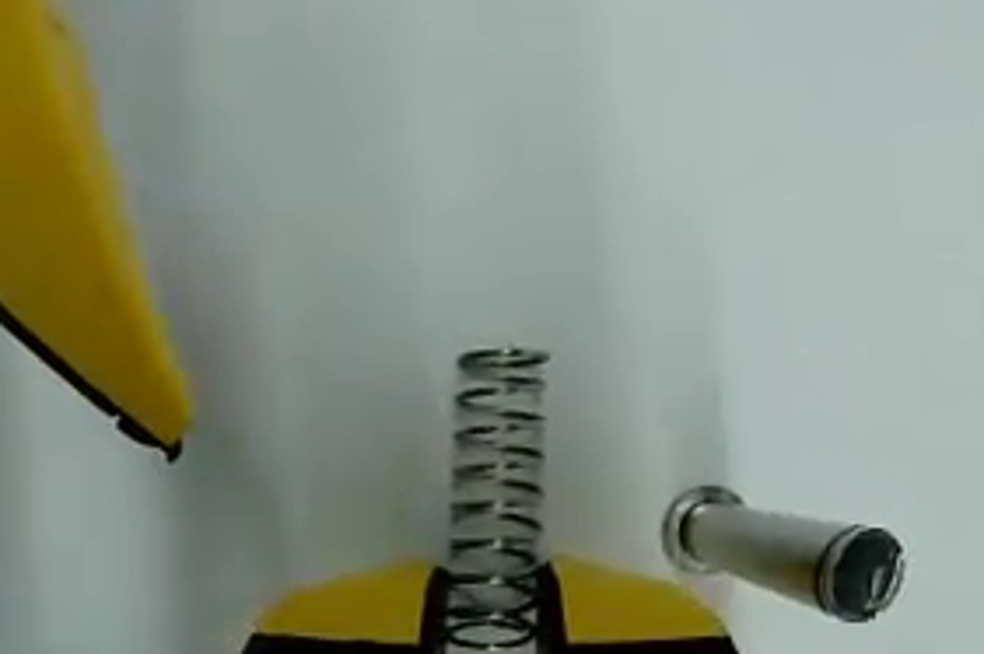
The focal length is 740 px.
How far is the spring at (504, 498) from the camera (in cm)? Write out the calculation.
True span ≈ 1.7 cm
Endpoints: (451, 497), (545, 499)
Span in the image = sqrt((545 - 451)^2 + (499 - 497)^2) = 94 px
Distance from the camera = focal length * true span / span in the image = 740 * 1.7 / 94 = 13.4 cm
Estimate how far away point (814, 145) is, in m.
0.15
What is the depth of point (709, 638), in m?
0.08
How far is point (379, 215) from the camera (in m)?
0.14
